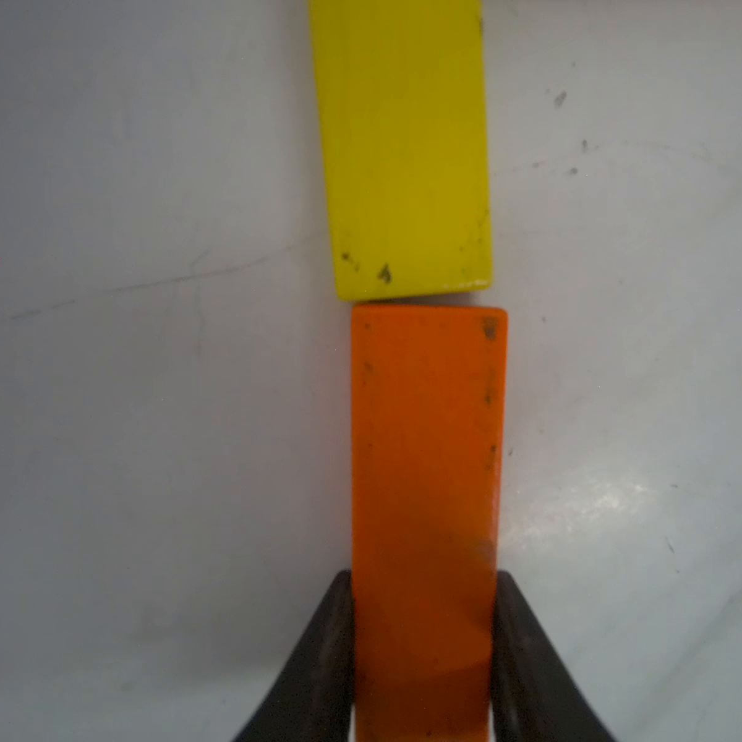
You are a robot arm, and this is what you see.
Relative move from jaws to the yellow plank near (x=405, y=147)?
0.3 cm to the left, 8.6 cm up and 1.6 cm forward in the hand's frame.
tool tip to the orange plank near (x=423, y=450), in tool frame
0.0 cm to the left, 4.0 cm up and 0.1 cm back to reach the orange plank near (x=423, y=450).
